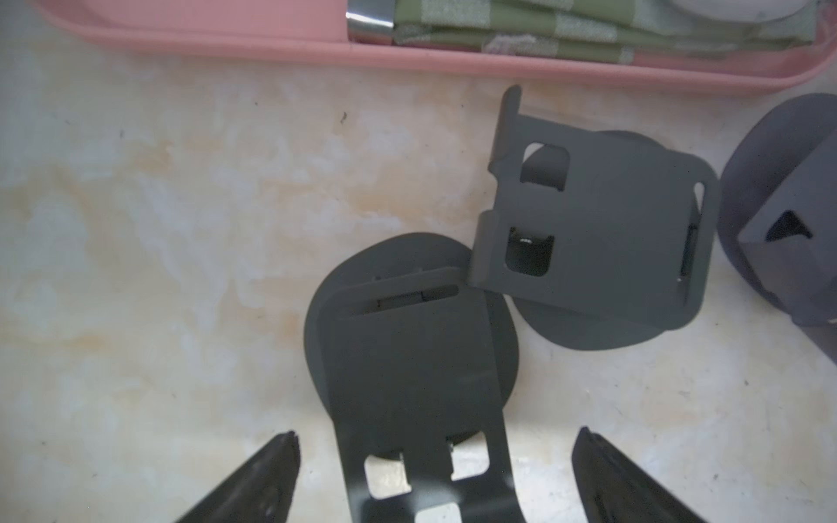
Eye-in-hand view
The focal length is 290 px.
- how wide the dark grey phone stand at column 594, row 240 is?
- Around 8 cm across.
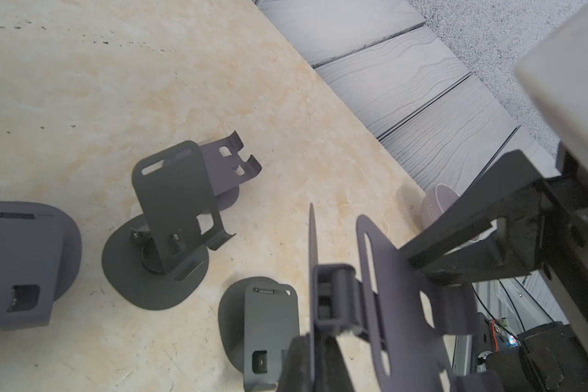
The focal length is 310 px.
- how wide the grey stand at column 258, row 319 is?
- Around 7 cm across.
